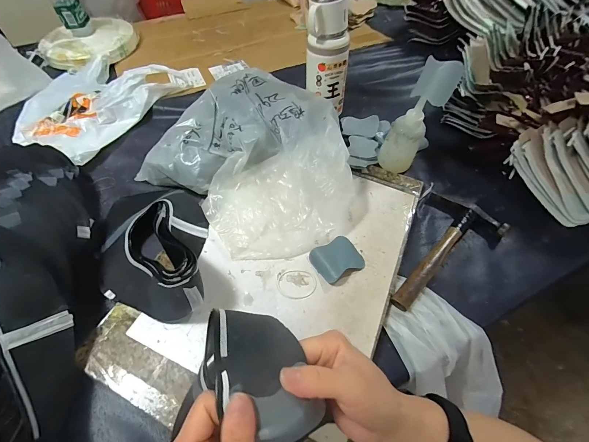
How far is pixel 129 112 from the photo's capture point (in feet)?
1.97

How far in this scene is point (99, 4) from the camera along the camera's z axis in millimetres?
1821

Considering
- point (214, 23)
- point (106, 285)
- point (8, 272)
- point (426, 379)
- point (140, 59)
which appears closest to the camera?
point (8, 272)

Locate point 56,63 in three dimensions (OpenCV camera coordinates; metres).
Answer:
(-0.605, -0.401, 0.735)

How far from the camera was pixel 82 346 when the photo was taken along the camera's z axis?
36.0cm

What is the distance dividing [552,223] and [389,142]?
0.30m

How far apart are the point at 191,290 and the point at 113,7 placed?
236.3 cm

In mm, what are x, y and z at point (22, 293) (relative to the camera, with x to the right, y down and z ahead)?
(-295, 78, 315)

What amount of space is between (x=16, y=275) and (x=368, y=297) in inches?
16.41

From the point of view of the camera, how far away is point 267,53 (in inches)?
31.18

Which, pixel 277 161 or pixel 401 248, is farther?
pixel 277 161

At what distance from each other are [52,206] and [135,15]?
2248mm

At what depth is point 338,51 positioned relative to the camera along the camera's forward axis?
52.6 cm

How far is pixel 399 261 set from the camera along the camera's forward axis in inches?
17.26

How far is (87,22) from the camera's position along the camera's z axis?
29.45 inches

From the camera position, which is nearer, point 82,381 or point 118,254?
point 82,381

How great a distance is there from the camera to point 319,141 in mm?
484

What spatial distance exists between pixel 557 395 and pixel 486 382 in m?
0.86

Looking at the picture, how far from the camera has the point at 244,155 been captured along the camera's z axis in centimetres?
48.5

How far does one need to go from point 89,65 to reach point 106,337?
689 millimetres

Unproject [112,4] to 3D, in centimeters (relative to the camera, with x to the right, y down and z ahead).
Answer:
(-116.7, -139.0, 185.5)

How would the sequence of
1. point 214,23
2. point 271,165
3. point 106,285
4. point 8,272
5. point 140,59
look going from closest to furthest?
point 8,272
point 106,285
point 271,165
point 140,59
point 214,23

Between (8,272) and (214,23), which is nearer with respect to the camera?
(8,272)
